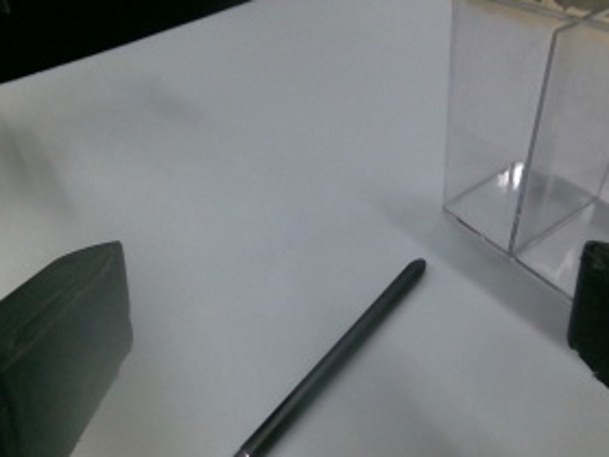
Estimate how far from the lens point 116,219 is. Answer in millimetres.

Estimated at 253 mm.

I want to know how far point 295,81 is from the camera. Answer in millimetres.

339 mm or so.

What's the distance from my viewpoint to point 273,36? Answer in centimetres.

Estimated at 40.8 cm.

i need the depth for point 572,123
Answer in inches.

I'd say 5.5 in.

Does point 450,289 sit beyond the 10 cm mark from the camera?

yes

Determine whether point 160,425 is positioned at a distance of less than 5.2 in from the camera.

no

